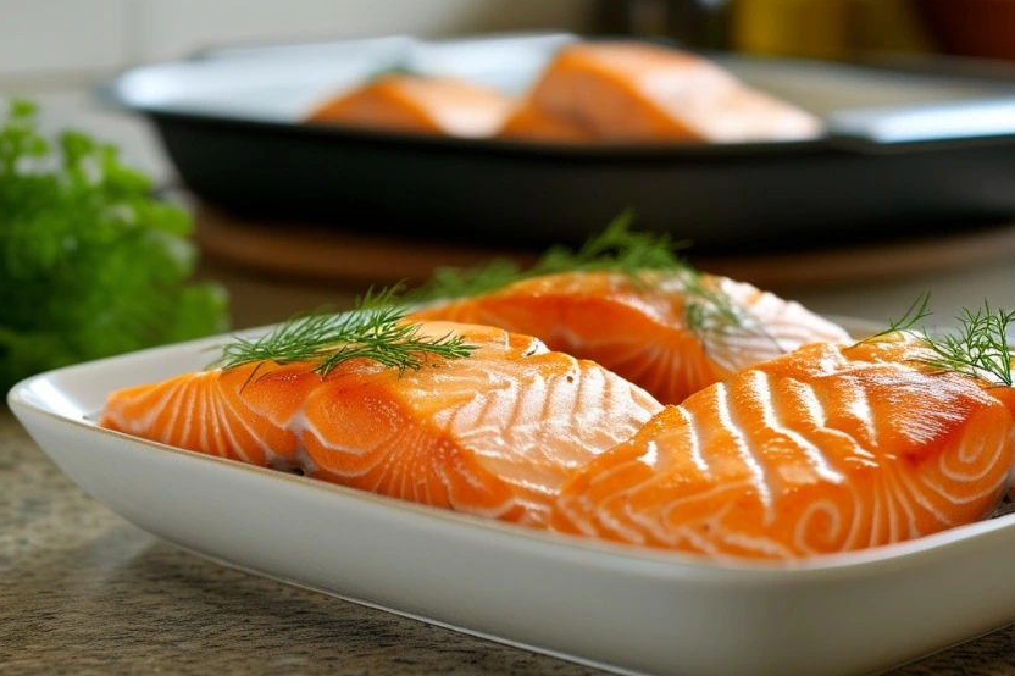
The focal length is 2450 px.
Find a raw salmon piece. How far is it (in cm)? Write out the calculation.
Location: (406, 424)
Opposite edges: (106, 416), (643, 424)
Span in the image = √((643 − 106)² + (424 − 416)²) = 537 px
Real span ≈ 11.1 cm
Depth = focal length × real span ÷ span in the image = 2450 × 11.1 ÷ 537 = 50.6 cm
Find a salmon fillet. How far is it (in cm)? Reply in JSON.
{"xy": [866, 454], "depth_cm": 48.4}
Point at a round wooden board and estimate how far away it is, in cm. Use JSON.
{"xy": [420, 256], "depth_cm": 82.5}
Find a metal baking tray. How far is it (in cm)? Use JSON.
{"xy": [681, 190], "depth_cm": 77.8}
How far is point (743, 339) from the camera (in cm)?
57.1
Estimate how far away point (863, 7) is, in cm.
133.9
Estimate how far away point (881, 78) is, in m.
1.024
